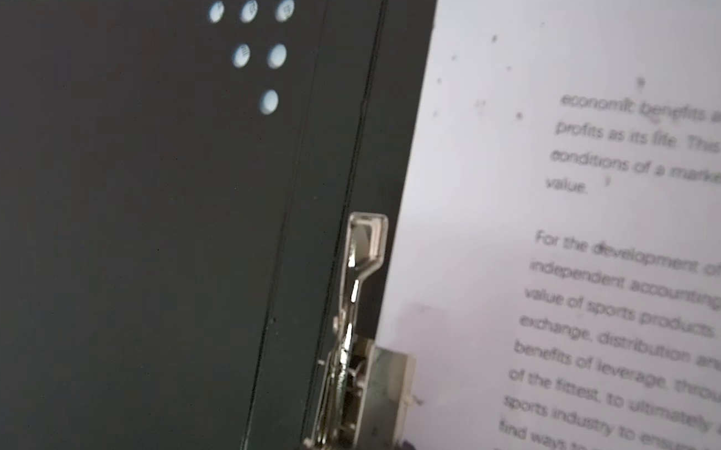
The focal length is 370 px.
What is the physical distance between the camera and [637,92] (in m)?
0.094

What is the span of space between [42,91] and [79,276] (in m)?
0.084

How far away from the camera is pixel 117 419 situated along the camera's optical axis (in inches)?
5.35

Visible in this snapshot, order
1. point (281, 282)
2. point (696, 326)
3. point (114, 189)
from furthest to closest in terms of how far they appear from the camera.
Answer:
point (114, 189) > point (281, 282) > point (696, 326)

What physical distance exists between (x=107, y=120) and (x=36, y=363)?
0.103m

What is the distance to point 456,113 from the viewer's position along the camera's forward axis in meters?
0.107

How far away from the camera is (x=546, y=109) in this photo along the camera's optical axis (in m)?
0.100

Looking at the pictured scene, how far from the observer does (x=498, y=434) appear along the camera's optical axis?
9.3cm

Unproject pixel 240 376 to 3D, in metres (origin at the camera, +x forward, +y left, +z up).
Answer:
(0.121, 0.041, -0.048)

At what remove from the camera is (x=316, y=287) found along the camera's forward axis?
116 mm

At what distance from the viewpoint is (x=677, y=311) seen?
0.283 ft

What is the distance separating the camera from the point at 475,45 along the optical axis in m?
0.108

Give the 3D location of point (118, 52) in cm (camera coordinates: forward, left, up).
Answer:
(15.6, 10.0, 6.6)

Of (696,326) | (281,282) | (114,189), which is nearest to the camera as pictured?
(696,326)

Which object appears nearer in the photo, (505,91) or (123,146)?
(505,91)

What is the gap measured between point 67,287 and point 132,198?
49 millimetres

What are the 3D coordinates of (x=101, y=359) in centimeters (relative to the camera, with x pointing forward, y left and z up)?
(14.1, 10.3, -5.1)

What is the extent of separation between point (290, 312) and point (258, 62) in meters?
0.082

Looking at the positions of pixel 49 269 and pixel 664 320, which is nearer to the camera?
pixel 664 320

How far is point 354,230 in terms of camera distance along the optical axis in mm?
102

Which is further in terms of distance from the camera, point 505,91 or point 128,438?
point 128,438

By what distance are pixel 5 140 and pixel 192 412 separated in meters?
0.156

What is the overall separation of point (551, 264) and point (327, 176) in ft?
0.223
